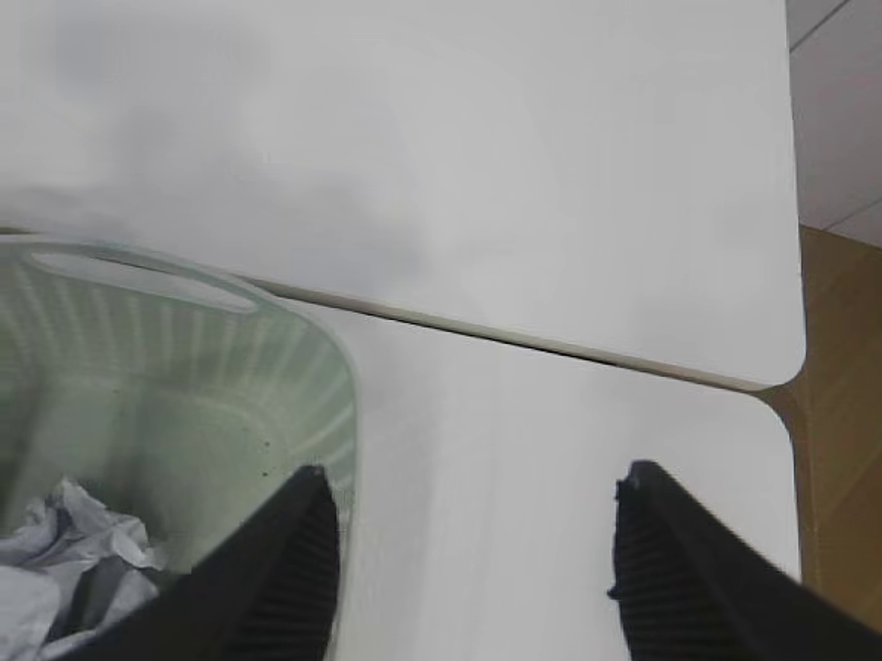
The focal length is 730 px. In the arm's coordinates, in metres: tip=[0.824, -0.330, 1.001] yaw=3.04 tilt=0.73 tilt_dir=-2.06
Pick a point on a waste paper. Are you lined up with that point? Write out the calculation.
Waste paper: pixel (60, 561)
Where the gripper would land if it went straight down: (308, 501)
Offset right in the image ≈ -0.084 m
Offset up in the image ≈ -0.019 m
Image right, in the arm's axes = (cos(yaw), sin(yaw)) = (cos(3.04), sin(3.04)) = (-0.995, 0.101)
Image up, in the arm's axes = (-sin(yaw), cos(yaw)) = (-0.101, -0.995)
Move = offset right × image right + offset up × image up = -0.084 × (-0.995, 0.101) + (-0.019) × (-0.101, -0.995) = (0.085, 0.010) m
Goal = tip + move = (0.824, -0.330) + (0.085, 0.010) = (0.909, -0.320) m
Distance to move = √(0.085² + 0.010²) = 0.086 m
Lined up (within 0.02 m)? 0.086 ≥ 0.02, so no
